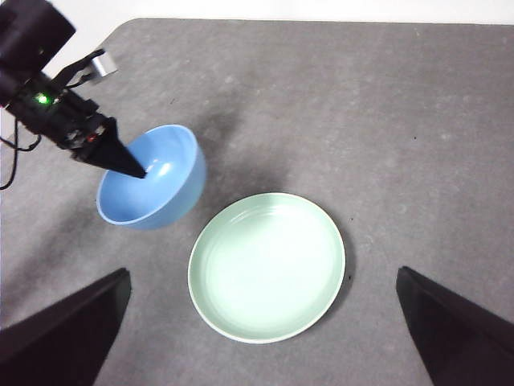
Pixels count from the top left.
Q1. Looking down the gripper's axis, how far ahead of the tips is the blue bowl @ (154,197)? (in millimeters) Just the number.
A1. 316

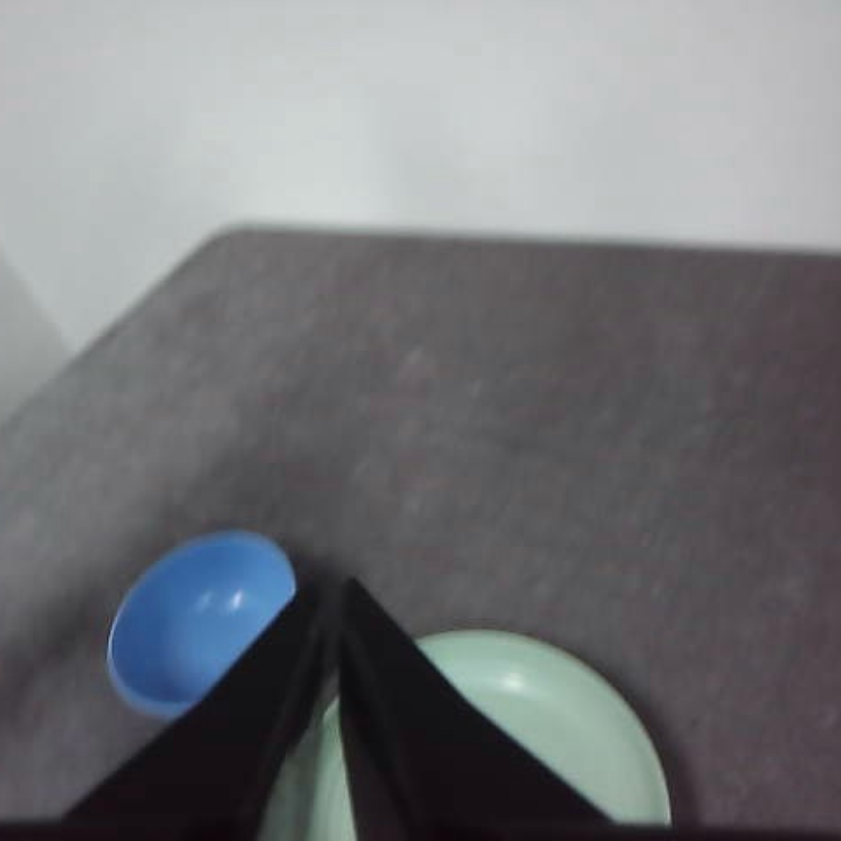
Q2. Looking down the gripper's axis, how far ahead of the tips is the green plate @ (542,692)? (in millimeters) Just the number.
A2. 273

